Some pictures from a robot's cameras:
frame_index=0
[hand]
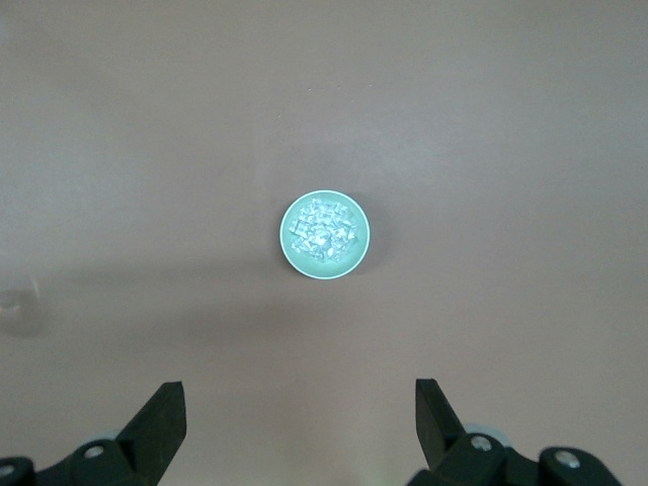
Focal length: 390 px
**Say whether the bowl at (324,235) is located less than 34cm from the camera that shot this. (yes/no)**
No

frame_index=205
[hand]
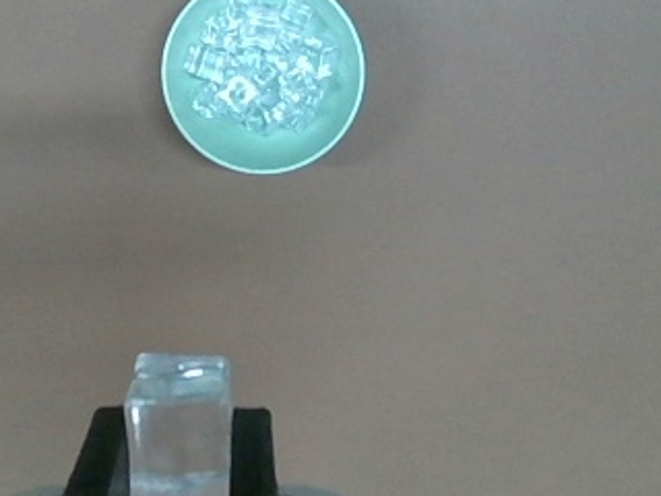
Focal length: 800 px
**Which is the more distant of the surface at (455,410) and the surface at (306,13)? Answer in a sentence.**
Between the surface at (306,13) and the surface at (455,410), the one that lies farther from the camera is the surface at (455,410).

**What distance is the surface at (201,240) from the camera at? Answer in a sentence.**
The distance between the lens and the surface at (201,240) is 61.0cm.

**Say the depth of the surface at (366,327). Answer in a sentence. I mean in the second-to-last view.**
Relative to the camera, the surface at (366,327) sits at a depth of 66.4cm.

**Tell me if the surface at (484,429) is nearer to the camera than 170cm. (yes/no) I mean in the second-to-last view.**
Yes

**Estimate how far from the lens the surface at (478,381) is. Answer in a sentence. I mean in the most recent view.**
Along the camera's viewing axis, the surface at (478,381) is 65.4cm out.

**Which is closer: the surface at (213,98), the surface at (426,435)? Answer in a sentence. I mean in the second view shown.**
In the depth comparison of the surface at (213,98) and the surface at (426,435), the closer one is the surface at (213,98).

